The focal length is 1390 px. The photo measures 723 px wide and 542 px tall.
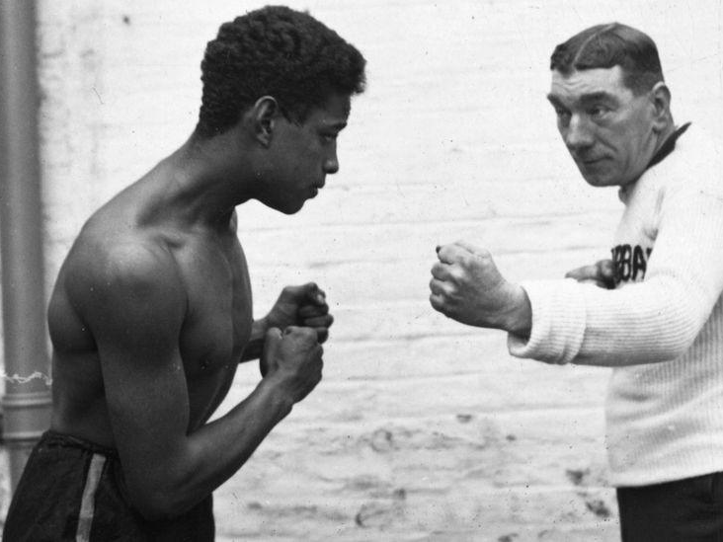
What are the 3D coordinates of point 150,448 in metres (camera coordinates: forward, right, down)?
(2.80, -0.42, 0.36)

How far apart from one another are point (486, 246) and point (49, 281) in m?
1.47

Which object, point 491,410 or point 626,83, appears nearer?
point 626,83

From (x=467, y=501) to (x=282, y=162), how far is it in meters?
2.06

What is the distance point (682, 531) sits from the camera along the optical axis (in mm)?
2994

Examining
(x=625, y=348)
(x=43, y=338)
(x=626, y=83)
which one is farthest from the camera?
(x=43, y=338)

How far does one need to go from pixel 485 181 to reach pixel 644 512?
6.01 feet

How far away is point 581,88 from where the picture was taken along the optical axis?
3.12 metres

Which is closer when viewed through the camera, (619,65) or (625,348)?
(625,348)

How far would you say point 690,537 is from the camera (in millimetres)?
2988

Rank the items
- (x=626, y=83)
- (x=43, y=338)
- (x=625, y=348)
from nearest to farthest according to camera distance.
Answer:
(x=625, y=348) < (x=626, y=83) < (x=43, y=338)

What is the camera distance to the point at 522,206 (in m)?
4.67

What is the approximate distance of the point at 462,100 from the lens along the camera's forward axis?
4683 millimetres

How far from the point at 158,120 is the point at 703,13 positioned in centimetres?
187

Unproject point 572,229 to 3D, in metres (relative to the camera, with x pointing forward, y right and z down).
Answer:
(4.66, 0.71, -0.14)

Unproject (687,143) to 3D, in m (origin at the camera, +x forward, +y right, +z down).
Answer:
(3.04, 0.72, -0.28)

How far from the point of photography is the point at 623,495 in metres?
3.18

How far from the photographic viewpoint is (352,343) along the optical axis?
470 centimetres

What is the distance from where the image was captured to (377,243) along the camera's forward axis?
4.68 meters

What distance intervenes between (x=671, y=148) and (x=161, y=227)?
1133mm

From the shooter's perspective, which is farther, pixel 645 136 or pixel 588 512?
pixel 588 512

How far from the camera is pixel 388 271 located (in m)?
4.69

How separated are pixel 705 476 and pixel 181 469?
1.10m
